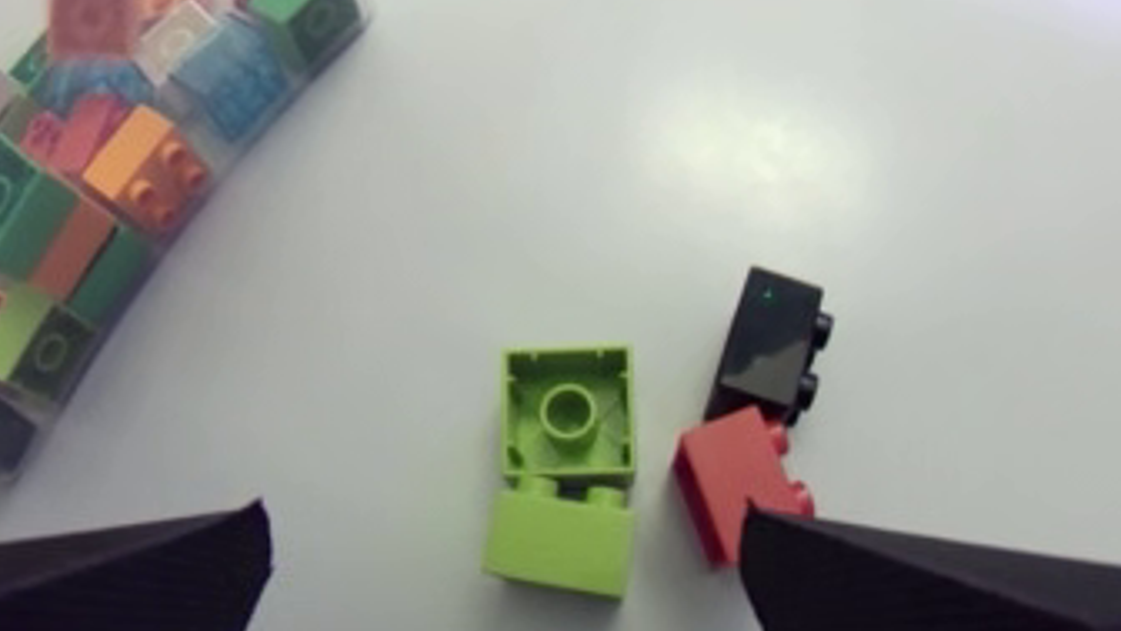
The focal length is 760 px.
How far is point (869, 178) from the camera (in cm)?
21.2
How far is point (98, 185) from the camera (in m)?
0.20
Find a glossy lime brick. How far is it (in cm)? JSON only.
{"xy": [568, 385], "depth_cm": 18.1}
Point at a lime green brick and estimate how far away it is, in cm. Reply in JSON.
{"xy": [558, 539], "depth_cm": 15.9}
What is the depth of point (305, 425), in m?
0.21
